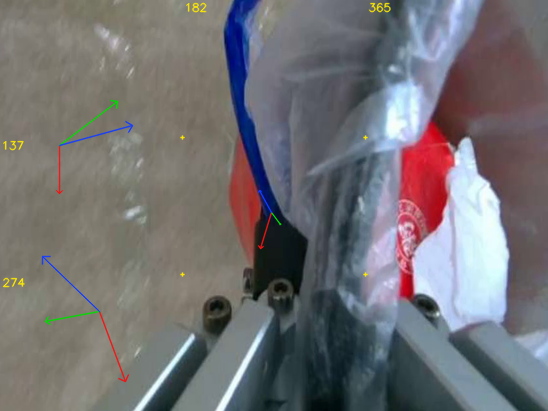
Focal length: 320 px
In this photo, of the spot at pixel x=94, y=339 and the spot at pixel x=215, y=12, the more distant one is the spot at pixel x=215, y=12.
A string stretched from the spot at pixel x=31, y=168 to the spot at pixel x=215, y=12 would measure 30.0 centimetres.
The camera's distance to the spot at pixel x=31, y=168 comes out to 39.7 centimetres.
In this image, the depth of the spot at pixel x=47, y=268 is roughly 39.5 centimetres.
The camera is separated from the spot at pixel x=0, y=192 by 38.5 centimetres.
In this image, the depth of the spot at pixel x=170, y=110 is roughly 45.4 centimetres.
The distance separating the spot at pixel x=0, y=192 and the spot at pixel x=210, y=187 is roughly 25.9 centimetres.
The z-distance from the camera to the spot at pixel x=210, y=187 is 46.5 centimetres.
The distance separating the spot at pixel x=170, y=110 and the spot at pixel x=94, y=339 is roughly 25.3 centimetres.
